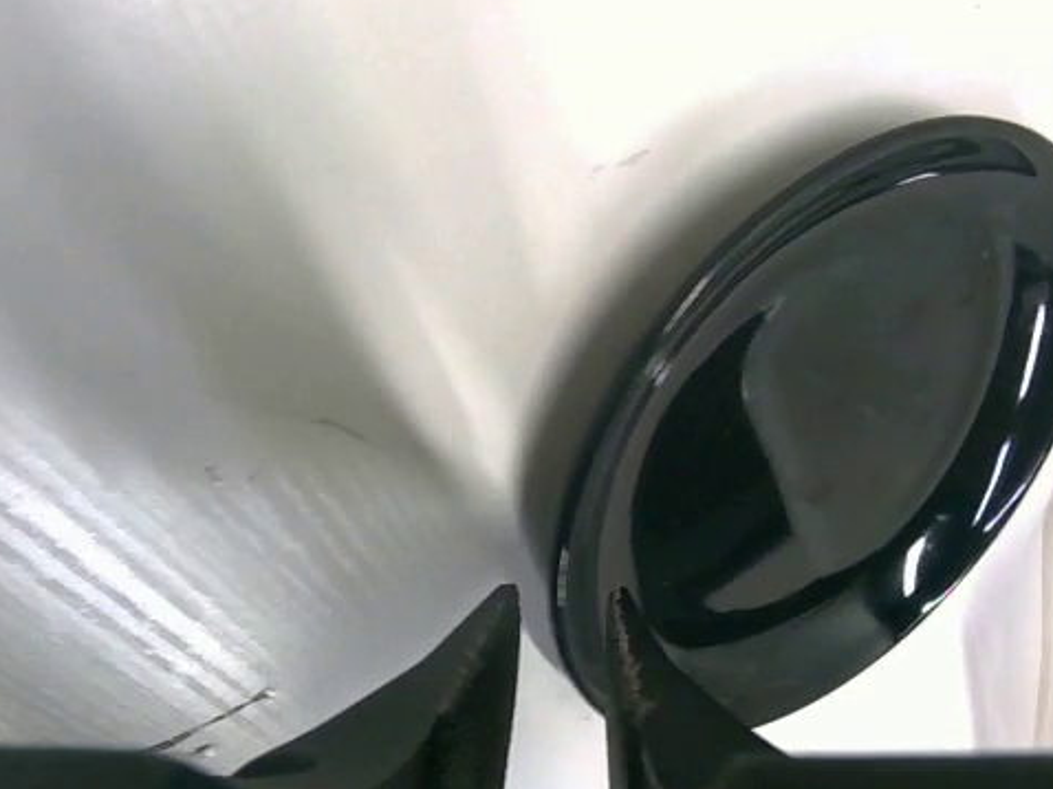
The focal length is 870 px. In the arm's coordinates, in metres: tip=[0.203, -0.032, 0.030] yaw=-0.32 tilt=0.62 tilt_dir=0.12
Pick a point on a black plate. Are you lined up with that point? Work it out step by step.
Black plate: at (858, 406)
Where the gripper would land if lowered straight down: (495, 528)
Offset right in the image ≈ 0.083 m
Offset up in the image ≈ 0.007 m
Image right, in the arm's axes = (cos(yaw), sin(yaw)) = (cos(-0.32), sin(-0.32)) = (0.949, -0.315)
Image up, in the arm's axes = (-sin(yaw), cos(yaw)) = (0.315, 0.949)
Move = offset right · image right + offset up · image up = 0.083 · (0.949, -0.315) + 0.007 · (0.315, 0.949) = (0.081, -0.020) m
New position = tip + move = (0.203, -0.032) + (0.081, -0.020) = (0.284, -0.052) m
Length of the move = √(0.081² + (-0.020)²) = 0.083 m
Lined up (within 0.02 m)? 0.083 ≥ 0.02, so no
